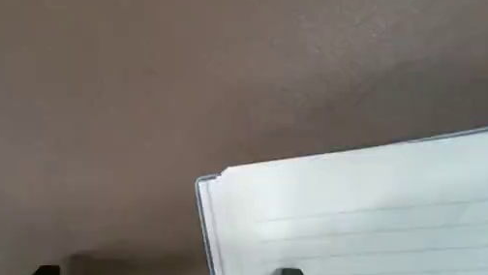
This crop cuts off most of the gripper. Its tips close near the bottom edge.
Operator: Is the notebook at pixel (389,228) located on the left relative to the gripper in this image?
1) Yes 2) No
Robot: 2
